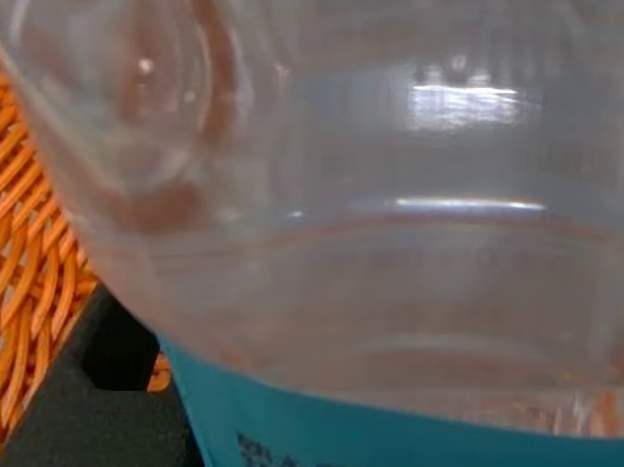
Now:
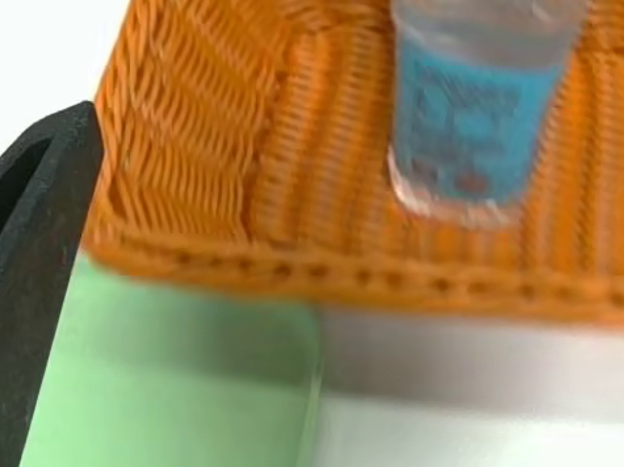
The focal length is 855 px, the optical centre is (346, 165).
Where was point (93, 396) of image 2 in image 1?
out of view
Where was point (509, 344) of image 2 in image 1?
out of view
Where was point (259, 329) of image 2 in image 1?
out of view
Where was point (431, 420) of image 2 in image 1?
out of view
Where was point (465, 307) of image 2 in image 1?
out of view
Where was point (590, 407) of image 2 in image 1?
out of view
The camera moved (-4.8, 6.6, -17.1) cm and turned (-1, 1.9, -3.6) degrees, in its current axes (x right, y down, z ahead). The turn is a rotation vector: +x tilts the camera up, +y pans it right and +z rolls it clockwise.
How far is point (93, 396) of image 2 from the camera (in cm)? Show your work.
Same point in image 1: out of view, so can't triangulate
Estimated depth: about 34.1 cm
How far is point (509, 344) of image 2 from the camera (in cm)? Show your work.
Same point in image 1: out of view, so can't triangulate
Estimated depth: about 33.3 cm
